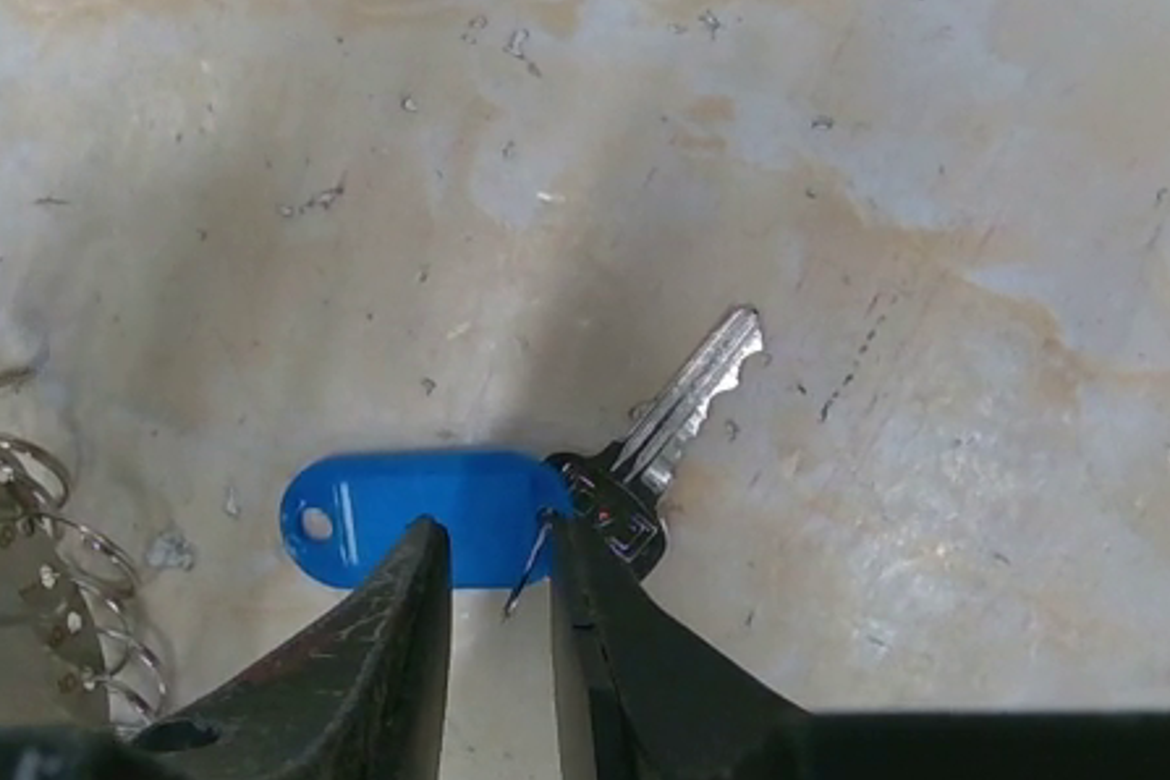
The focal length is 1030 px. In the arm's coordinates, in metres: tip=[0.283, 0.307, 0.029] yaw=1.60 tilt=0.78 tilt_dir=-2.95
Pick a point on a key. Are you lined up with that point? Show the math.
Key: pixel (616, 485)
Where the gripper would land if lowered straight down: (518, 516)
Offset right in the image ≈ 0.014 m
Offset up in the image ≈ 0.006 m
Image right, in the arm's axes = (cos(yaw), sin(yaw)) = (cos(1.60), sin(1.60)) = (-0.029, 1.000)
Image up, in the arm's axes = (-sin(yaw), cos(yaw)) = (-1.000, -0.029)
Move = offset right · image right + offset up · image up = 0.014 · (-0.029, 1.000) + 0.006 · (-1.000, -0.029) = (-0.006, 0.014) m
Goal = tip + move = (0.283, 0.307) + (-0.006, 0.014) = (0.277, 0.321) m
Length of the move = √((-0.006)² + 0.014²) = 0.015 m
Lined up (within 0.02 m)? 0.015 < 0.02, so yes
